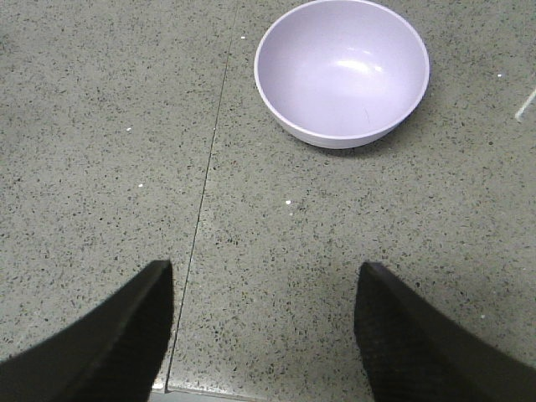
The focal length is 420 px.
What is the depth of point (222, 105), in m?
0.39
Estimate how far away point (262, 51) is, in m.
0.34
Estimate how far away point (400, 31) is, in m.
0.34
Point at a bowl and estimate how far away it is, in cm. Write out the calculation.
Location: (343, 64)
Edge pixels: (273, 115), (410, 24)
Apparent span = √((410 - 273)² + (115 - 24)²) = 164 px
Physical span ≈ 13.5 cm
Depth = focal length × physical span / apparent span = 420 × 13.5 / 164 = 34.6 cm
